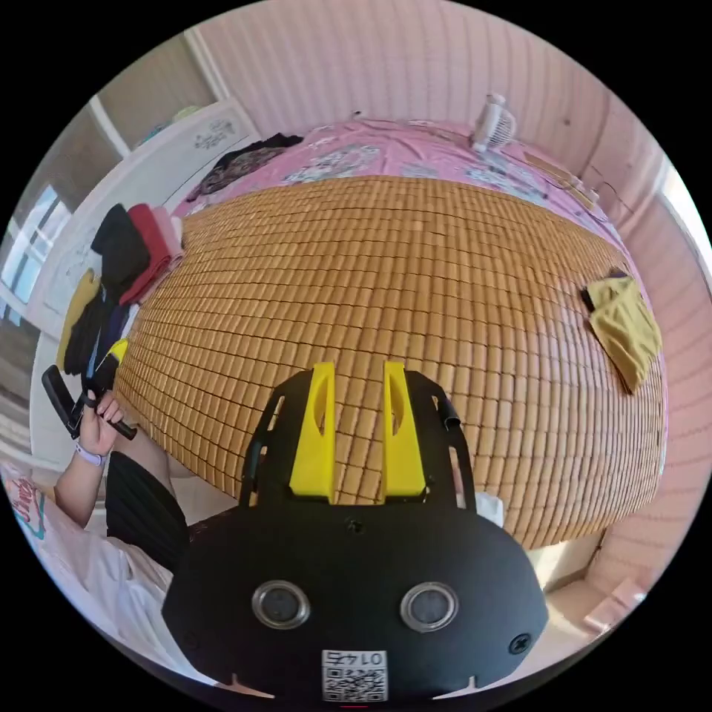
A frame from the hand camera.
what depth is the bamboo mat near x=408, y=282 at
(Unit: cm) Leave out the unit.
34.3
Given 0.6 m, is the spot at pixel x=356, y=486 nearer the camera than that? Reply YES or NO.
YES.
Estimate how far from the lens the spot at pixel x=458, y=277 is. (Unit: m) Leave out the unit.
0.333
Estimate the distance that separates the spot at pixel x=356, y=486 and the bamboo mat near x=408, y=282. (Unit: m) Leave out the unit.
0.336
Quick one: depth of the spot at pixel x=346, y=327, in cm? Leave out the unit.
33.3
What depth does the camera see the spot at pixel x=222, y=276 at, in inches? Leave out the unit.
16.7
